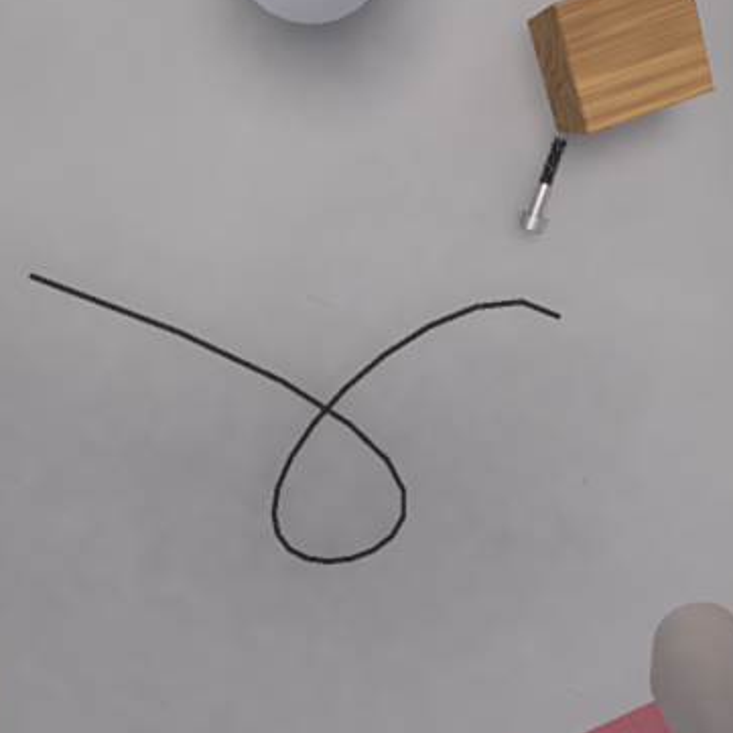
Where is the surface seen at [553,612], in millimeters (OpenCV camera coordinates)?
(104, 134, 388)

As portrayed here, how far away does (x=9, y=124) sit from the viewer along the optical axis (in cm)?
30.1

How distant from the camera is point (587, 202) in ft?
1.005

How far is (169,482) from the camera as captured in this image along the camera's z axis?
364 mm

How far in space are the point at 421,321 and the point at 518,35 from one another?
13.7 cm

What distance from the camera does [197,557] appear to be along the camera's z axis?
0.380 meters

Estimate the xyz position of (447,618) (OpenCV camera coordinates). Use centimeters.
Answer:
(4.6, 13.8, 39.1)

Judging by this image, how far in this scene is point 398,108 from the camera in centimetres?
29.3

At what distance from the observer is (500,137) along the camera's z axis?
11.68 inches

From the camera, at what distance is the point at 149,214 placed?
314 mm

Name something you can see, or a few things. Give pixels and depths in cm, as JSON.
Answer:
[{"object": "bolt", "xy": [543, 191], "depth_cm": 29.4}, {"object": "block", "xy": [622, 49], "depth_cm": 23.8}]

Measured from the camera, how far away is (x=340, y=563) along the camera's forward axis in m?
0.380

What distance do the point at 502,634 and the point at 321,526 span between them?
120 mm
